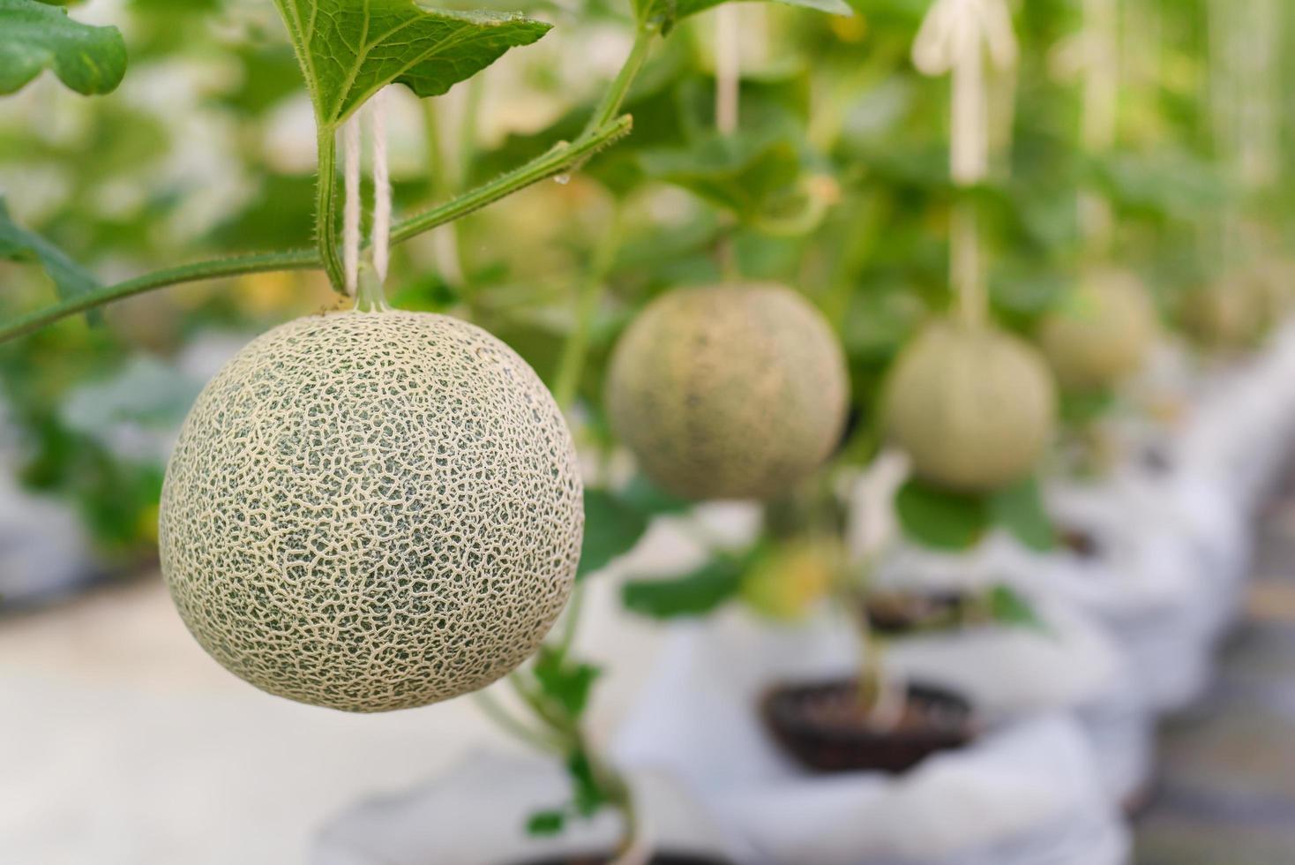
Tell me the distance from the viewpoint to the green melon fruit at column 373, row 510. The green melon fruit at column 373, row 510 appears at a camera distance of 60.6 centimeters.
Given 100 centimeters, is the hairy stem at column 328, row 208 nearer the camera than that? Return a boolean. True
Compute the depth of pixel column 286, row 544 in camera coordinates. From the lens, pixel column 286, row 544 is about 60.7 centimeters away.
